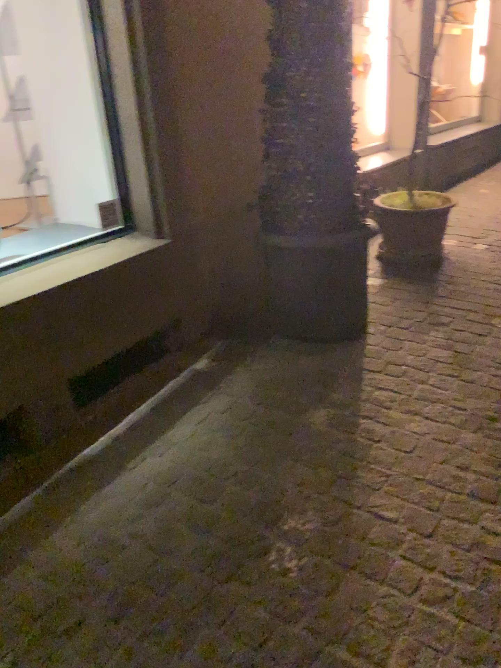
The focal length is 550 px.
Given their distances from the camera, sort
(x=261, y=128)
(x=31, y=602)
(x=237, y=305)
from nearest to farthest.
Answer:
(x=31, y=602) → (x=261, y=128) → (x=237, y=305)

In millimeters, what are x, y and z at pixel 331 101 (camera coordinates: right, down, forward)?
(341, -934, 2295)

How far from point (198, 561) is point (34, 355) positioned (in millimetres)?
923

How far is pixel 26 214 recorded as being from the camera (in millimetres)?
3436

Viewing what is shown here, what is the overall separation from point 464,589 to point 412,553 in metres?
0.16

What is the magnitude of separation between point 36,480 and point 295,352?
1.23 meters

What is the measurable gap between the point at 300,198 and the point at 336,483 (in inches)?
50.0

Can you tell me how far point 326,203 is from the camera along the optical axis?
2.45m

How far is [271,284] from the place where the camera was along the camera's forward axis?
2670mm

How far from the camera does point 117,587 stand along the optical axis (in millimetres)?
1516

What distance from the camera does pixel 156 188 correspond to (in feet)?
7.86

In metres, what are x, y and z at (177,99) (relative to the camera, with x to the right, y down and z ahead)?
(-0.31, -0.97, 2.37)

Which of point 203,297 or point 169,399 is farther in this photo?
point 203,297

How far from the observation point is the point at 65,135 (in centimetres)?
259

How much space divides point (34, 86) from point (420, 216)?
2310mm

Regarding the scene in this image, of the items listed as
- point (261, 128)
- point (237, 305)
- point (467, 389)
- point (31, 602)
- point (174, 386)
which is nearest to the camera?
point (31, 602)

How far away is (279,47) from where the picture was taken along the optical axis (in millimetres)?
2314

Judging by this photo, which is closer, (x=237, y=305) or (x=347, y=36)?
(x=347, y=36)

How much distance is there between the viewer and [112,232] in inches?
97.2

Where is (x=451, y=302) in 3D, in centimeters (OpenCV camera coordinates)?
(107, -13, 293)

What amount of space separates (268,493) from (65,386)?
2.93 feet

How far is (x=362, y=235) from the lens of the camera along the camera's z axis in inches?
102
